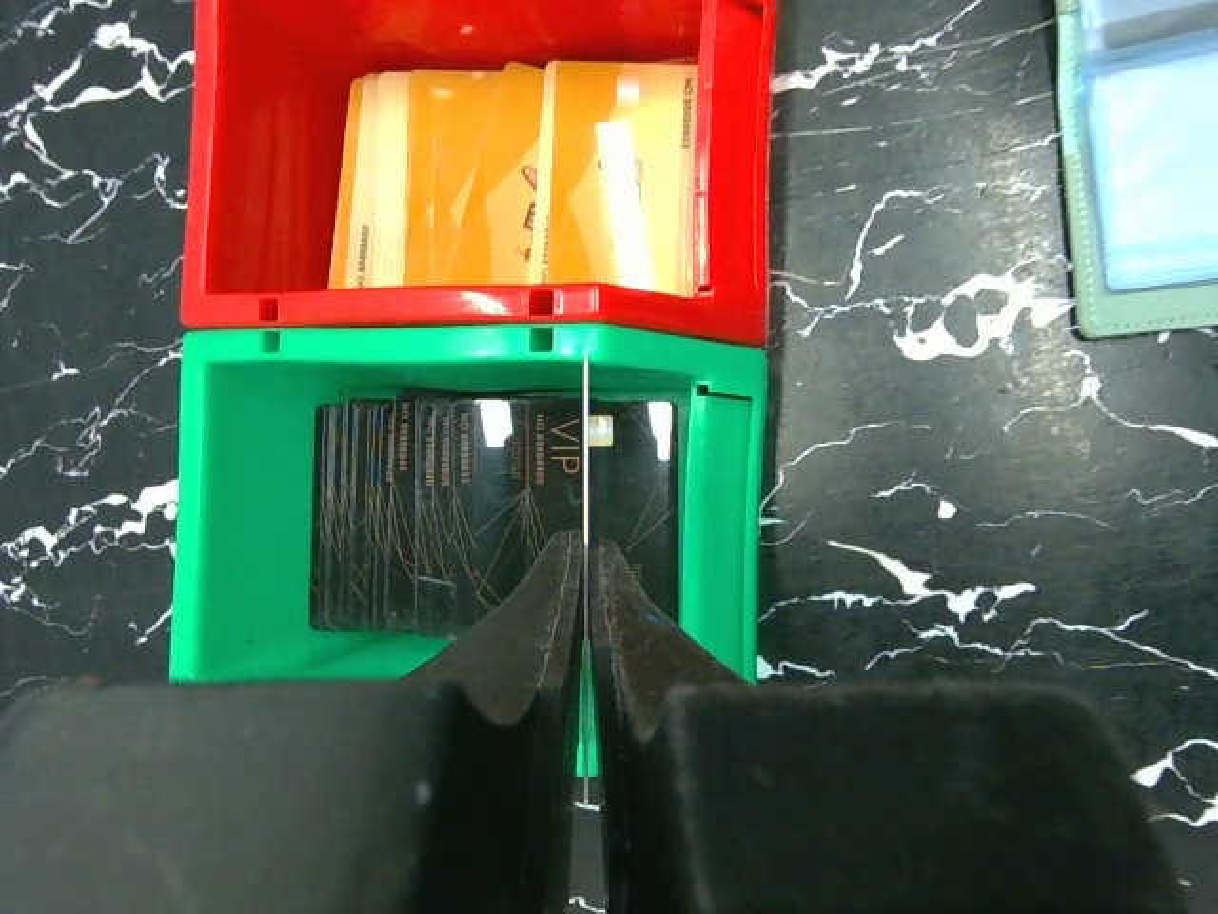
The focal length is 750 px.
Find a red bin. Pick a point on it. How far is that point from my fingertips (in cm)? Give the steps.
Where the fingertips would meet: pixel (585, 554), depth ≈ 14.9 cm
Red bin: pixel (276, 67), depth ≈ 25.8 cm
Forward = object depth - fingertip depth = 25.8 - 14.9 = 10.9 cm
Right of the fingertips ≈ -11.0 cm
Down from the fingertips ≈ -15.7 cm
Straight-line distance = sqrt(forward^2 + right^2 + down^2) = sqrt(10.9^2 + (-11.0)^2 + (-15.7)^2) = 22.1 cm
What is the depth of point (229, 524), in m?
0.25
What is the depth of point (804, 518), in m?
0.26
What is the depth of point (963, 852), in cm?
2.9
